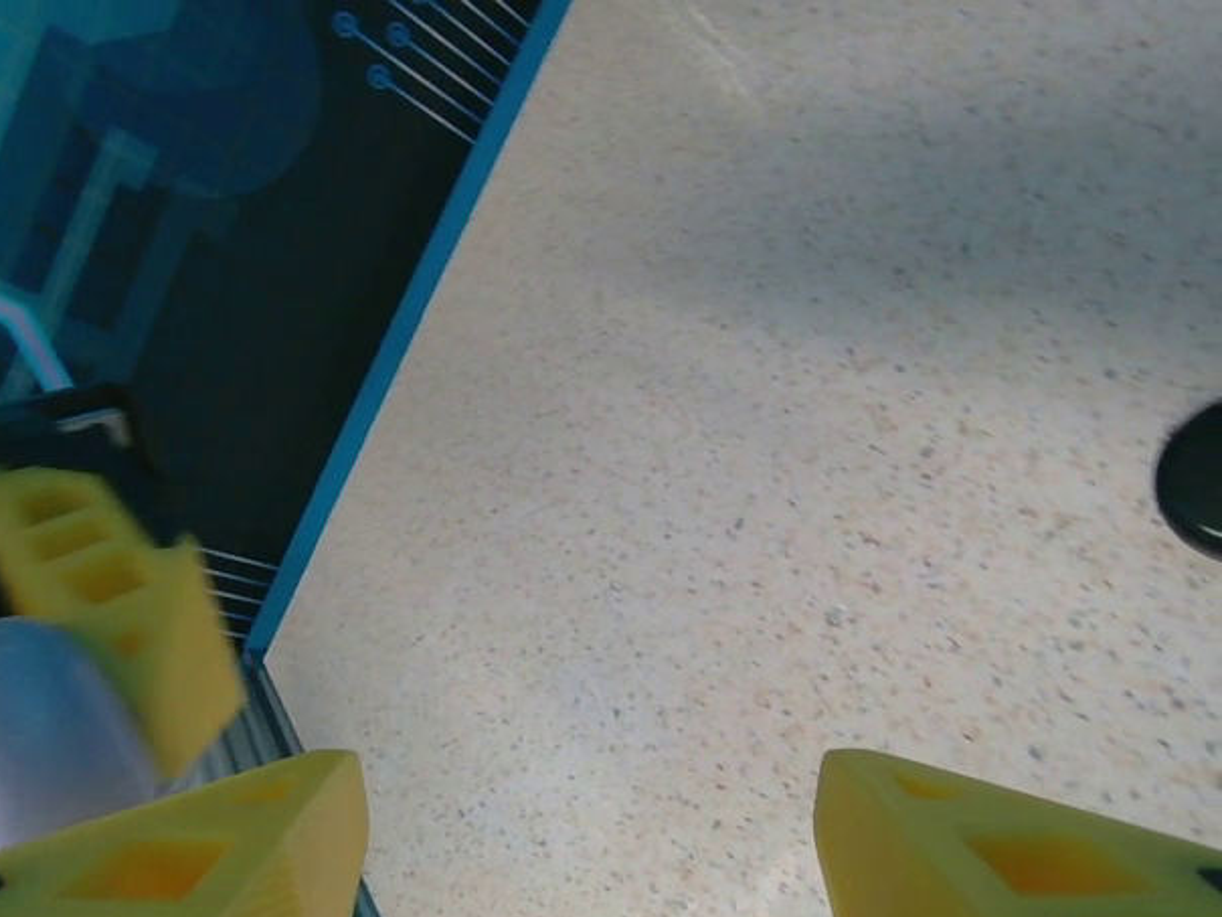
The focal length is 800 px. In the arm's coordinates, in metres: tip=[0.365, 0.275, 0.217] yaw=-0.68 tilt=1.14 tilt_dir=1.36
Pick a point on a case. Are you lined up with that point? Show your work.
Case: pixel (19, 739)
Where the gripper would land if it went straight down: (1100, 853)
Error right in the image ≈ -0.042 m
Error up in the image ≈ 0.004 m
Image right, in the arm's axes = (cos(yaw), sin(yaw)) = (cos(-0.68), sin(-0.68)) = (0.778, -0.629)
Image up, in the arm's axes = (-sin(yaw), cos(yaw)) = (0.629, 0.778)
Move = error right × image right + error up × image up = -0.042 × (0.778, -0.629) + 0.004 × (0.629, 0.778) = (-0.030, 0.030) m
Target = tip + move = (0.365, 0.275) + (-0.030, 0.030) = (0.335, 0.305) m
Distance to move = √((-0.030)² + 0.030²) = 0.042 m
Lined up (within 0.02 m)? 0.042 ≥ 0.02, so no
